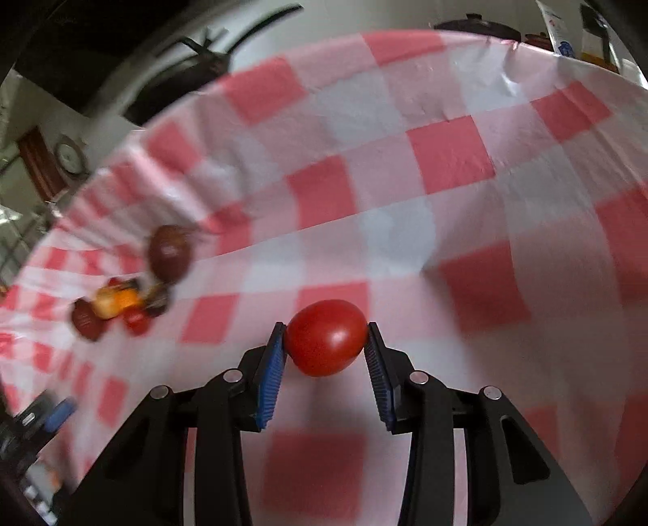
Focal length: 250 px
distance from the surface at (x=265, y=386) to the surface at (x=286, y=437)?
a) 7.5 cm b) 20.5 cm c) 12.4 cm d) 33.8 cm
a)
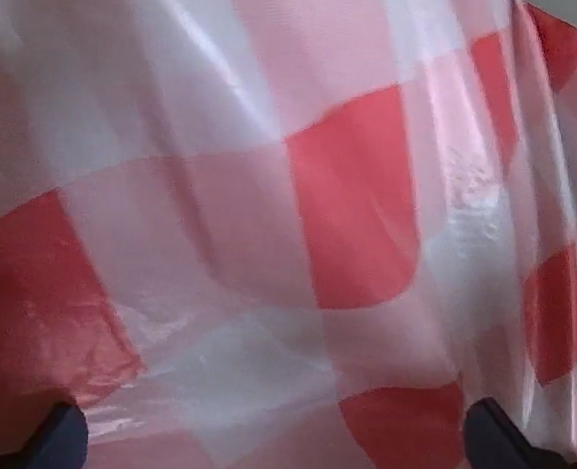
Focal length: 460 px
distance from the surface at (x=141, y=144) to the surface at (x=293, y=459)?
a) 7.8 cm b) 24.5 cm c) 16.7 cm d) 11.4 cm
d)
